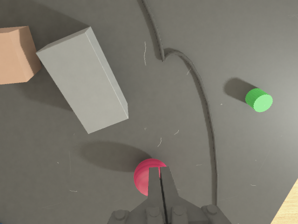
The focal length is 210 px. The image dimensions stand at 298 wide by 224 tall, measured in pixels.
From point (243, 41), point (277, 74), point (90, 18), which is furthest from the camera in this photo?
point (277, 74)

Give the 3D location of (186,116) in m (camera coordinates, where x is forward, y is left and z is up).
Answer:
(0.220, -0.040, -0.004)

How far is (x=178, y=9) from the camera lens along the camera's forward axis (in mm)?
169

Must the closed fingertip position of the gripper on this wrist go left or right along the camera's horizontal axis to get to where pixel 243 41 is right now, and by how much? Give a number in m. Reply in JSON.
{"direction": "right", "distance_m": 0.079}

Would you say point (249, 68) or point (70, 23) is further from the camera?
point (249, 68)

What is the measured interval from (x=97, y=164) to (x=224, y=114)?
5.97 inches

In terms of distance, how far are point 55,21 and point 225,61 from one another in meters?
0.150

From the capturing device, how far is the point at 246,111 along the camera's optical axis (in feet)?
0.742

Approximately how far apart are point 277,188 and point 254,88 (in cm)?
17.6

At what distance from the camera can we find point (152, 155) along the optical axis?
24.0cm

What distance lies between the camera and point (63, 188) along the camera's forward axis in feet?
0.816

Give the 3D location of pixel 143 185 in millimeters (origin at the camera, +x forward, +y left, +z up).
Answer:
(211, 5, -74)

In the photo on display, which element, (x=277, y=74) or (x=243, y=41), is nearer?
(x=243, y=41)

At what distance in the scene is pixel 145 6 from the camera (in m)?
0.162

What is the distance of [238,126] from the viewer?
0.771 feet

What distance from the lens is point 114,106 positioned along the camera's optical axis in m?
0.171

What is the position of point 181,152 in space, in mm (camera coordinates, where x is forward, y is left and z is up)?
(243, -38, -47)

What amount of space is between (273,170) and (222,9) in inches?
8.72

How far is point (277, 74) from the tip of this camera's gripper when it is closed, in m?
0.167

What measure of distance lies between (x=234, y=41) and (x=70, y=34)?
14.0 cm

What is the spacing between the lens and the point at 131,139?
226 mm

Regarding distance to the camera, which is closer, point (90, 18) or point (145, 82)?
point (90, 18)

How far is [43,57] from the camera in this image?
5.75 inches

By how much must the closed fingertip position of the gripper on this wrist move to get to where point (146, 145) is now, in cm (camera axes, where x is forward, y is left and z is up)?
(10.6, 0.9, 0.1)

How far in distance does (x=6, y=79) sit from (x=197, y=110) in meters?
0.169

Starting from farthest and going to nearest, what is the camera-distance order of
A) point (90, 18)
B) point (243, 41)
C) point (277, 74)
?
point (277, 74) > point (243, 41) > point (90, 18)
